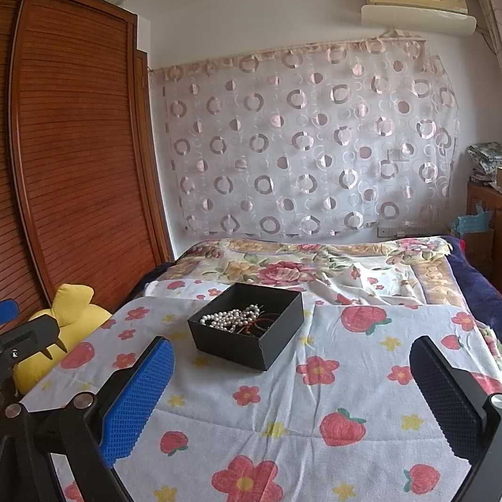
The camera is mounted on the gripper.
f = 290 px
(1) Test: the black box at (255, 352) width greater than 7 centimetres?
Solution: Yes.
(2) Work out how far the black box at (255, 352) is from the camera's viewpoint. Measure in centimetres.
Solution: 35.1
(3) What's the depth of the yellow plush toy in this frame? Measure in centimetres.
Solution: 64.6
